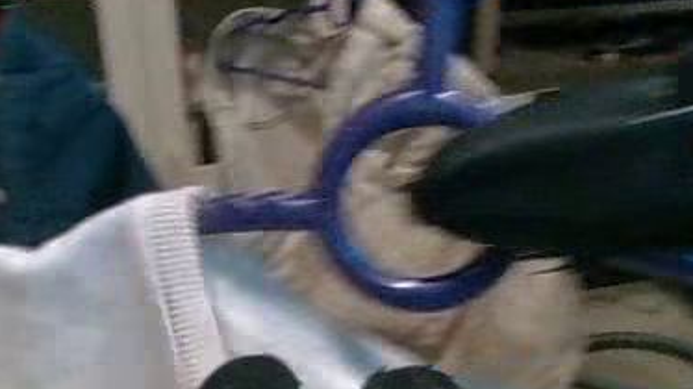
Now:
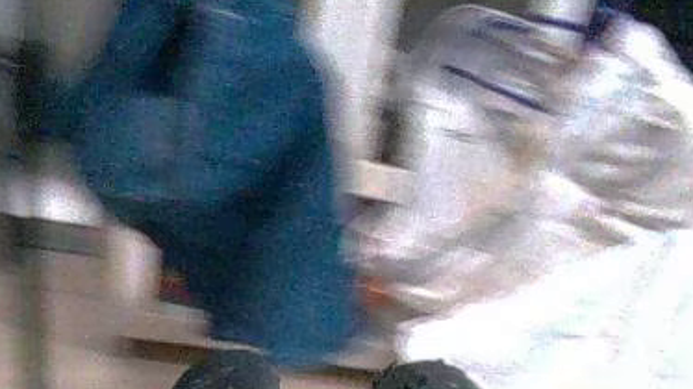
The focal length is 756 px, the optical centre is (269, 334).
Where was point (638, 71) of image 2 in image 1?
[384, 37]
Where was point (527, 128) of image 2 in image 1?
[309, 105]
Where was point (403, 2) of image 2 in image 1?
[179, 10]
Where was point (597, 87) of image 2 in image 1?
[354, 58]
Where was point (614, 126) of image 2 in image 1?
[380, 89]
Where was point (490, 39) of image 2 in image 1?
[255, 34]
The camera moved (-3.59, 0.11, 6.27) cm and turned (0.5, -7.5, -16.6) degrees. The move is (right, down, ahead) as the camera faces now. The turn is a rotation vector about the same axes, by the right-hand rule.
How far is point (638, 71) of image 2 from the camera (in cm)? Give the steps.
In image 1: (384, 37)
Lens distortion: small
Corrected for the turn = (384, 37) rotated by (-0.5, 7.5, 16.6) degrees = (569, 95)
Parallax in x = 569 - 638 = -69 px
Pixels from centre = 569 - 269 = 300 px
Depth = (focal length * move right - pixels from centre * move ahead) / parallax = (756 * (-3.59) - 300 * 6.27) / (-69) = (-2714.04 - 1881) / (-69) = -4595.04 / (-69) = 66.6 cm
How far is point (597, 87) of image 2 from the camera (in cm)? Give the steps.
In image 1: (354, 58)
Lens distortion: small
Corrected for the turn = (354, 58) rotated by (-0.5, 7.5, 16.6) degrees = (532, 108)
Parallax in x = 532 - 597 = -65 px
Pixels from centre = 532 - 269 = 263 px
Depth = (focal length * move right - pixels from centre * move ahead) / parallax = (756 * (-3.59) - 263 * 6.27) / (-65) = (-2714.04 - 1649.01) / (-65) = -4363.05 / (-65) = 67.1 cm
